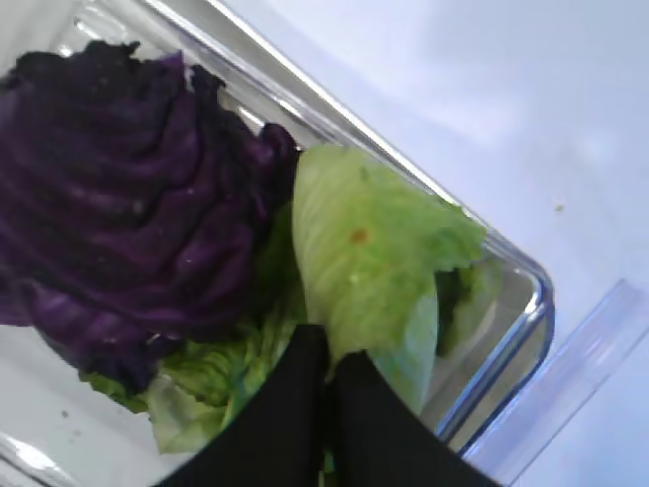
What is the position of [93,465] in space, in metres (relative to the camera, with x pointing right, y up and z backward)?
(-0.095, -0.096, -0.202)

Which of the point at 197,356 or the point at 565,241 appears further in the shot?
the point at 565,241

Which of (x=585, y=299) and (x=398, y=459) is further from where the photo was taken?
(x=585, y=299)

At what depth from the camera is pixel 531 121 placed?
0.191 m

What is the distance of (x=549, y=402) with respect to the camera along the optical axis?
0.665 ft

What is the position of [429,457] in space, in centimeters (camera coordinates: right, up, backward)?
(1.4, -3.1, -6.8)

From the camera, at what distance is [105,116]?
0.476 feet

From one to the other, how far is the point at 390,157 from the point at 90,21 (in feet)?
0.401

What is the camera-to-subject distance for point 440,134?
0.192m

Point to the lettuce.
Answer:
[370,250]

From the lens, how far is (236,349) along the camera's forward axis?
0.562 feet

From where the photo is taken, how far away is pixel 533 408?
203mm

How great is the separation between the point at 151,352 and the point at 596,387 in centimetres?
17.4

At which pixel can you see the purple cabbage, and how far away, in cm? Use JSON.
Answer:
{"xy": [122, 224], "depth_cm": 14.0}

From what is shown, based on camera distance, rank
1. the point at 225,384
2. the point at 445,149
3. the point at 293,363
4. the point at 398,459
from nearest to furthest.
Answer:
the point at 398,459 < the point at 293,363 < the point at 225,384 < the point at 445,149

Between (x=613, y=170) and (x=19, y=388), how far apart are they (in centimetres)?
24.9

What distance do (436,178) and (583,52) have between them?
72 millimetres

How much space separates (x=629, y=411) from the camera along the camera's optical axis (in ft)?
0.667

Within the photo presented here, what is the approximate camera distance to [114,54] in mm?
153
